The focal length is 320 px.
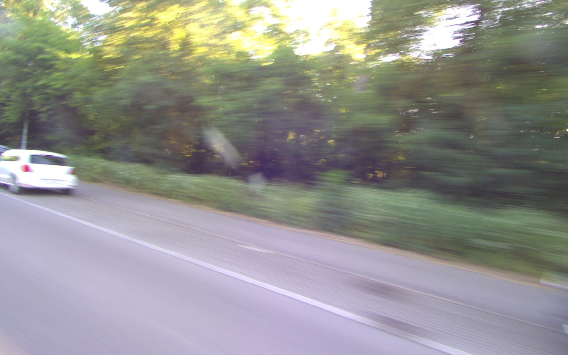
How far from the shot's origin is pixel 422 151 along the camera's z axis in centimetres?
922

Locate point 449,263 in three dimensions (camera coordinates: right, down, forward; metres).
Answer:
(3.95, 1.96, 7.43)

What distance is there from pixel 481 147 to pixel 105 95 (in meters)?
13.5

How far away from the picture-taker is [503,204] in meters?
8.56

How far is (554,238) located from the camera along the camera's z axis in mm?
6702

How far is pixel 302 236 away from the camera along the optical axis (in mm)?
9012

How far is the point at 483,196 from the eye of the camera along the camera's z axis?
340 inches

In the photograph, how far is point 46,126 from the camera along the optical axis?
22.8 meters

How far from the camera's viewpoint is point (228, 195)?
12356 mm

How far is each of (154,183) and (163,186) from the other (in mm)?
559

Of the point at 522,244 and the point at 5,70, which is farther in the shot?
the point at 5,70

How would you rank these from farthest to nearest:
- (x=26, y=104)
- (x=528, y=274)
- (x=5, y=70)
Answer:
(x=26, y=104), (x=5, y=70), (x=528, y=274)

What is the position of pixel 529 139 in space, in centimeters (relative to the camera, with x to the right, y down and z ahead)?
(661, -97, 844)

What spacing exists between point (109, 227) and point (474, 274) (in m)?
8.32

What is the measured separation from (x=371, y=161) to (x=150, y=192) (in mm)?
14317

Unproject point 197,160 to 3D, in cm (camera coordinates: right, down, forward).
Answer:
(-592, -110, 2207)

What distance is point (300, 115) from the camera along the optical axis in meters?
12.1

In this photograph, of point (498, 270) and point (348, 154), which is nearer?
point (498, 270)

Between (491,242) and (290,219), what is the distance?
555 cm

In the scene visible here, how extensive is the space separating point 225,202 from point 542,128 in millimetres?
9815

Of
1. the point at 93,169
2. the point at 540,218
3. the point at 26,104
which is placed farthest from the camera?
the point at 26,104

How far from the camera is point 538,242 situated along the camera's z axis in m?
6.96

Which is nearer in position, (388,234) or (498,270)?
(498,270)
